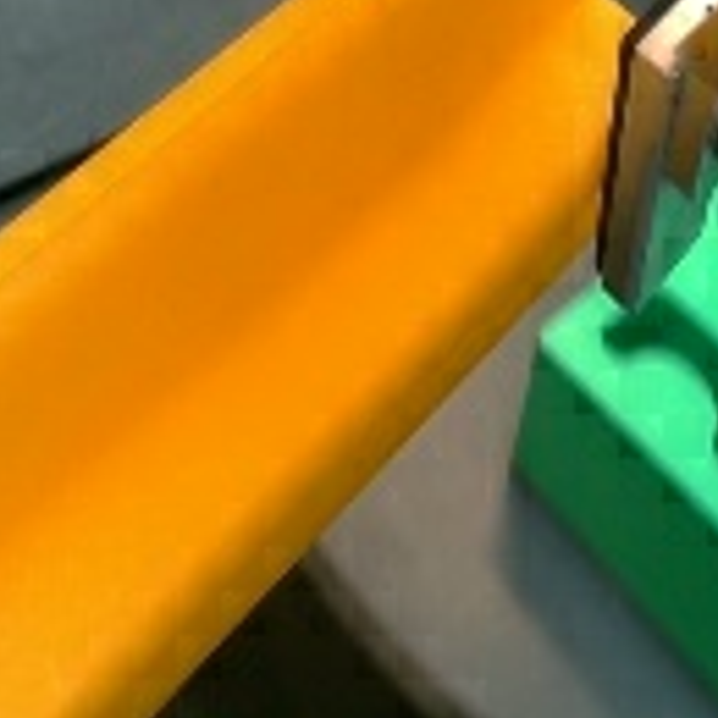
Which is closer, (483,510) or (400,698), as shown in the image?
(400,698)

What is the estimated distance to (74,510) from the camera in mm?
108

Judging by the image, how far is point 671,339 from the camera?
317mm

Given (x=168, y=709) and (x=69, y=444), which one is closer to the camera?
(x=69, y=444)

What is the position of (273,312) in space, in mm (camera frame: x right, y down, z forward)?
(-11, -5, 116)

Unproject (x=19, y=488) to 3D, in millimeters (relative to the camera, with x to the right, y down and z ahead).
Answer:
(-39, 11, 106)

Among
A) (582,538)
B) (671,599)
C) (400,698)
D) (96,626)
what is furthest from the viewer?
(582,538)

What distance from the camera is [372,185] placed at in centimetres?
12.1

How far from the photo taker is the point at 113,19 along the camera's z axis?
40.8 cm

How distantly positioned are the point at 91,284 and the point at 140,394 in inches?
0.47

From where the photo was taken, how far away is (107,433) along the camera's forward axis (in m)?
0.109

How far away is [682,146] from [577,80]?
0.103ft

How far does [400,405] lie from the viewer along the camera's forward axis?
0.115 metres

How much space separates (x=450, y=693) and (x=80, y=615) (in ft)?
0.402

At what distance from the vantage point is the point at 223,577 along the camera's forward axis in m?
0.107

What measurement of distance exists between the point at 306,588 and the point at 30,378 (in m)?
0.137

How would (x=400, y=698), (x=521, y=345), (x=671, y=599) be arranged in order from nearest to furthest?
(x=400, y=698), (x=671, y=599), (x=521, y=345)

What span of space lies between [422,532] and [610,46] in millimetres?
196

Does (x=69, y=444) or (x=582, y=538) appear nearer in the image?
(x=69, y=444)

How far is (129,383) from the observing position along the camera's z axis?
0.110 m

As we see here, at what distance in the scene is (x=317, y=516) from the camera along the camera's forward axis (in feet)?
0.370

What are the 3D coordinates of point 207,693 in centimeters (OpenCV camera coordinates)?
(-4.3, 7.3, 26.5)
